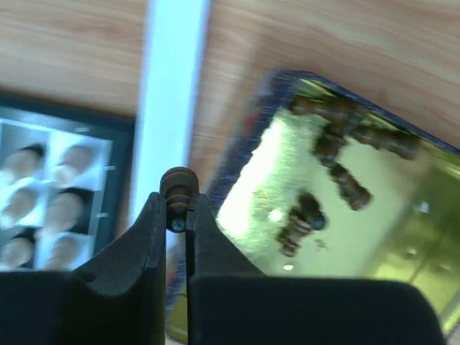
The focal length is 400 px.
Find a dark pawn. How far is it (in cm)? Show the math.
Pixel: (354, 193)
Edge pixels: (329, 169), (366, 206)
Span in pixels = √((366 - 329)² + (206 - 169)²) = 52 px
True span ≈ 3.4 cm
Distance from the camera = focal length × true span / span in pixels = 400 × 3.4 / 52 = 26.2 cm
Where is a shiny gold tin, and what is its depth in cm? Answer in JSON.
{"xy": [448, 217], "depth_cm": 27.9}
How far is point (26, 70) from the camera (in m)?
0.240
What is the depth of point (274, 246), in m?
0.280
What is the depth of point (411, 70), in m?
0.253
